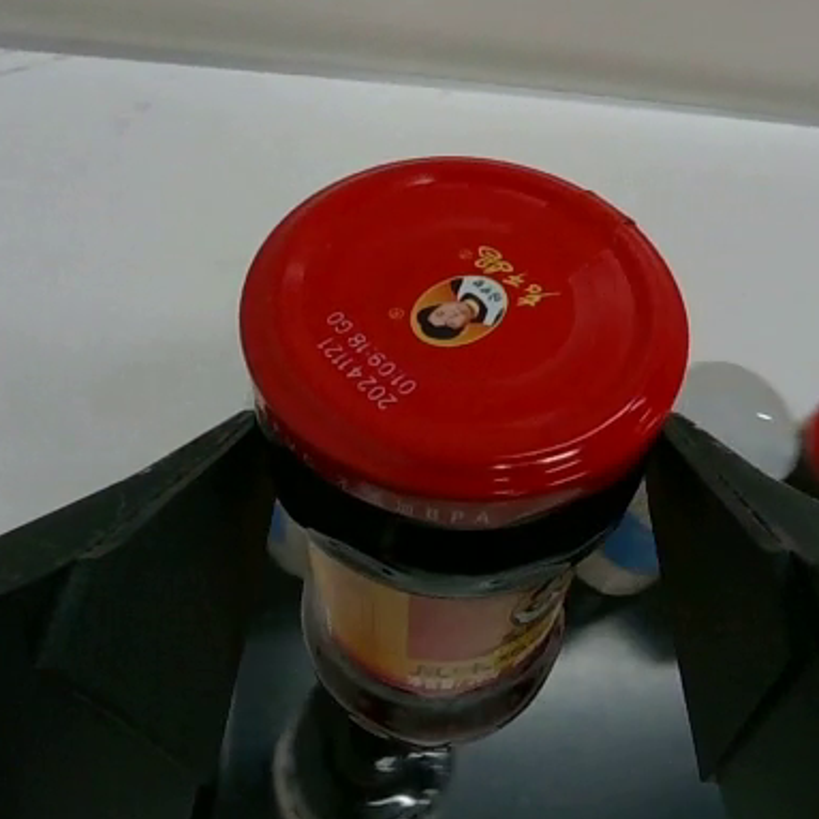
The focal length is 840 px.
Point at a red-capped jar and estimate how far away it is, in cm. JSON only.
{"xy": [467, 328], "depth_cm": 11.6}
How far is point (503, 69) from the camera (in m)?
0.659
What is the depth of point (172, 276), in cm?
49.3
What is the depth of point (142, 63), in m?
0.586
